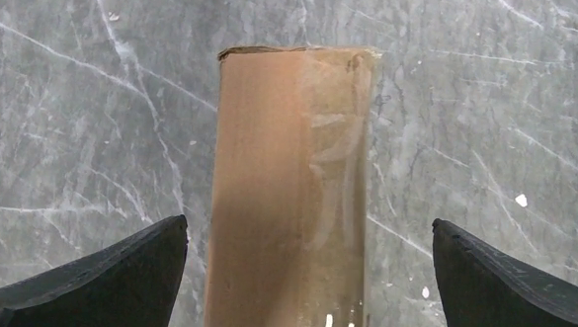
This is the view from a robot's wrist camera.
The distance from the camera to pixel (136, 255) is 0.111 meters.
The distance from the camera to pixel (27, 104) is 0.396 meters.
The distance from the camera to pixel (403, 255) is 0.330 meters.
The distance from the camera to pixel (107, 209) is 0.368 meters.
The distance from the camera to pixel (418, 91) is 0.351 meters.
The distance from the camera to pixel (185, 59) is 0.384 meters.
